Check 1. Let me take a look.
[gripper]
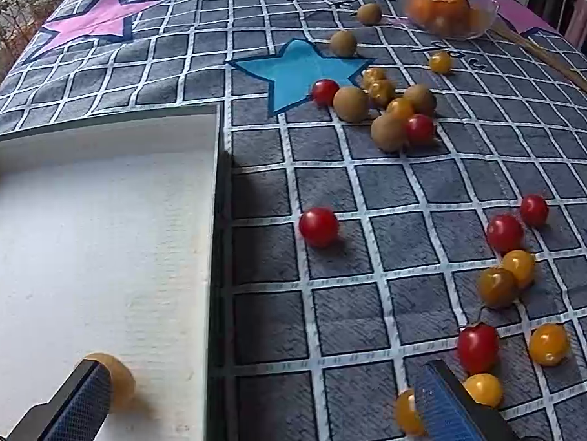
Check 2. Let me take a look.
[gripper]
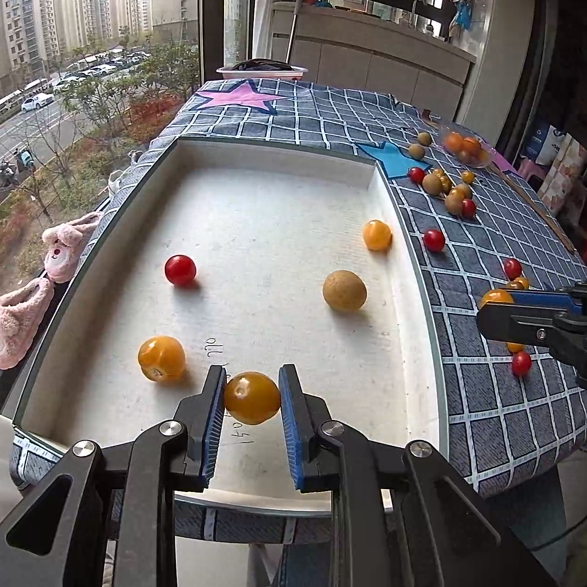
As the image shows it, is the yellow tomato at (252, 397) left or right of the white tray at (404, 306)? left
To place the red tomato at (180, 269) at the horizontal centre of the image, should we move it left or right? right
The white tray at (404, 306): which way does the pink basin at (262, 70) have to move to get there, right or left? right
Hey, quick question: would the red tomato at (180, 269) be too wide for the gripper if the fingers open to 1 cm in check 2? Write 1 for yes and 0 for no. 1
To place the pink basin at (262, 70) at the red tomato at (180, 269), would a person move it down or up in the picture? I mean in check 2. down
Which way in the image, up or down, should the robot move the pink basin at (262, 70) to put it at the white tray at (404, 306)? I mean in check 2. down
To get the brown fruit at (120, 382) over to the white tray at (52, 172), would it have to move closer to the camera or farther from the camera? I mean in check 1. farther
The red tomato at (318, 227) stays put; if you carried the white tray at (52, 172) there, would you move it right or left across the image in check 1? right
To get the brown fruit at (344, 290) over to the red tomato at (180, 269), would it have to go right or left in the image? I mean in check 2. left
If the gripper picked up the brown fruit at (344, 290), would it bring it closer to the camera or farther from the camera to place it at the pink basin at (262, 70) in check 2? farther
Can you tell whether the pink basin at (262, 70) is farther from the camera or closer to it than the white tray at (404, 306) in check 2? farther
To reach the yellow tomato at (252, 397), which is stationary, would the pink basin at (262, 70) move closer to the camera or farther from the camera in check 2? closer
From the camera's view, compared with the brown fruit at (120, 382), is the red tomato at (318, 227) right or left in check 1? right
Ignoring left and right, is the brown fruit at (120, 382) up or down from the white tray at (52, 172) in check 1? down
